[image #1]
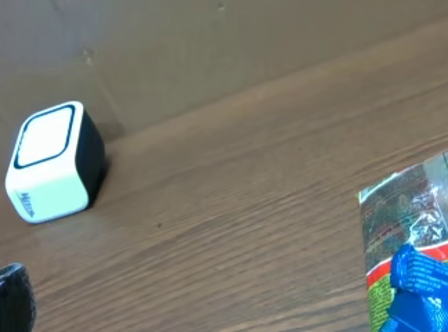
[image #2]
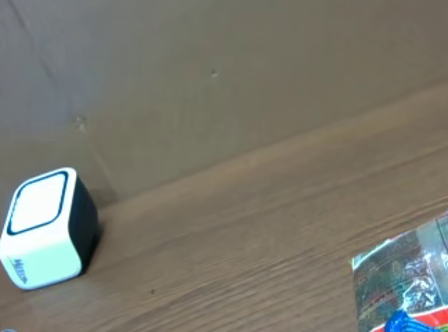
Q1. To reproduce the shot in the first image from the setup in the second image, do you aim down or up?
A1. down

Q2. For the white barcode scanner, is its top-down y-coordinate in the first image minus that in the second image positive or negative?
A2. negative

